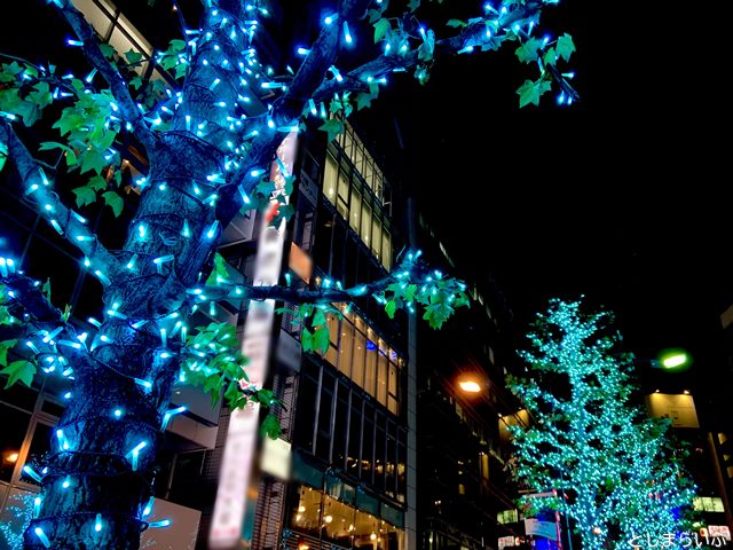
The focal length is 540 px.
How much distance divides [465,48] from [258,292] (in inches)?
98.2

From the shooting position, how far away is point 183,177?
12.7ft

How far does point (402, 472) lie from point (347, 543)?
5.51 meters

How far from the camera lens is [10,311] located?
12.4ft

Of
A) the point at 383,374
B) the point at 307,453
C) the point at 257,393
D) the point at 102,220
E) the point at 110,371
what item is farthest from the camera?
the point at 383,374

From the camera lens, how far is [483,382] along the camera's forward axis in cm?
3866

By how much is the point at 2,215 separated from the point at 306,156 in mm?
11905

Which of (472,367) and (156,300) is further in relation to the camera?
(472,367)

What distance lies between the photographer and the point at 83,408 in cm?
313

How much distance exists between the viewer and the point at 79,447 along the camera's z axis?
3.02 metres

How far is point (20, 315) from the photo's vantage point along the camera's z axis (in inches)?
155

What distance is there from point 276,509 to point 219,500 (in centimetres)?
245

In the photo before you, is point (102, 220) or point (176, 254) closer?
point (176, 254)

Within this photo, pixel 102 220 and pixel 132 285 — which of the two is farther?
pixel 102 220

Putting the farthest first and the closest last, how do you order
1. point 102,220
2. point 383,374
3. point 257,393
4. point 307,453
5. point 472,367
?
point 472,367
point 383,374
point 307,453
point 102,220
point 257,393

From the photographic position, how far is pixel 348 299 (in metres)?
4.51

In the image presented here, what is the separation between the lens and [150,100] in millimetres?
6801

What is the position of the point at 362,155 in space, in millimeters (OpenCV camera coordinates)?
(-189, -5649, 25703)

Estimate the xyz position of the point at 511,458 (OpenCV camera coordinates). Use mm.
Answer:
(10899, 13829, 40969)

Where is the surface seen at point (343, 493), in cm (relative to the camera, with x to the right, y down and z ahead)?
(-79, 739, 1844)

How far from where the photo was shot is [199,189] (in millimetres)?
3887

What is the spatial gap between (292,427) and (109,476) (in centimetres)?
1408

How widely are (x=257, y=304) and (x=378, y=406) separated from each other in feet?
26.8
